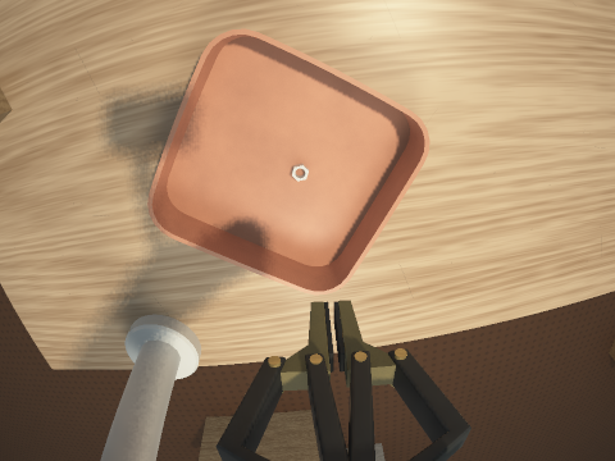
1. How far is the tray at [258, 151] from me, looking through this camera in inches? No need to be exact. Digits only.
13
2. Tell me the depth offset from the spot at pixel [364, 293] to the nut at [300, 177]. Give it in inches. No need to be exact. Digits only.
-3
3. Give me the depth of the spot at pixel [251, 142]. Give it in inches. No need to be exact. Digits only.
12
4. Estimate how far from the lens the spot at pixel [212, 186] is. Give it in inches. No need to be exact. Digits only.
13
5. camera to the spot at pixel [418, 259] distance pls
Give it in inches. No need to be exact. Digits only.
15
